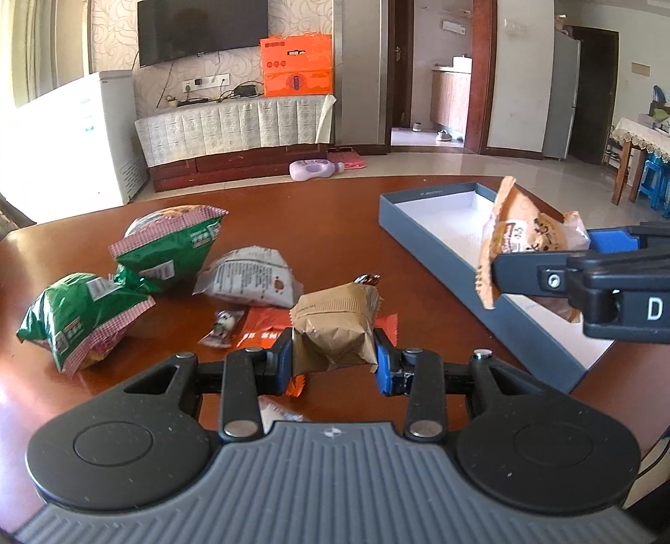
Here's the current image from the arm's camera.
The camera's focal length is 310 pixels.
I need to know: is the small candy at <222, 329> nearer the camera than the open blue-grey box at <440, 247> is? Yes.
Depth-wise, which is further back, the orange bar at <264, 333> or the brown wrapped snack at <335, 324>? The orange bar.
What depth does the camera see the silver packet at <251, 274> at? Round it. 27 cm.
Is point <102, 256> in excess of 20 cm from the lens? Yes.
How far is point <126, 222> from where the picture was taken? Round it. 43 cm.
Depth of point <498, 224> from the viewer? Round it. 14 cm.
